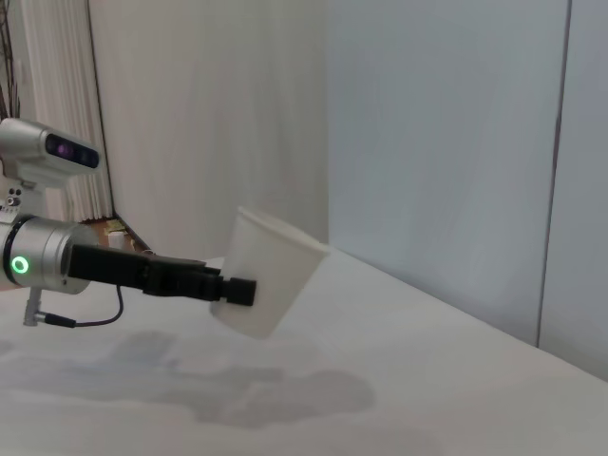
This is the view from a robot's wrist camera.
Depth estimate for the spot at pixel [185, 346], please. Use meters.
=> About 0.570 m.
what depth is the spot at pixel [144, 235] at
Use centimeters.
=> The spot at pixel [144, 235] sits about 249.4 cm away.
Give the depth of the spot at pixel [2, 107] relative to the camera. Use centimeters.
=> Its depth is about 325.6 cm.
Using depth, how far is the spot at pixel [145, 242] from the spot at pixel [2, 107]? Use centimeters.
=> I'd say 147.5 cm.
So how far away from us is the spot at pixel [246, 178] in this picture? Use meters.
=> It's 1.392 m away.
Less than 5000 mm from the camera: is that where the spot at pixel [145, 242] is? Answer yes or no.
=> yes
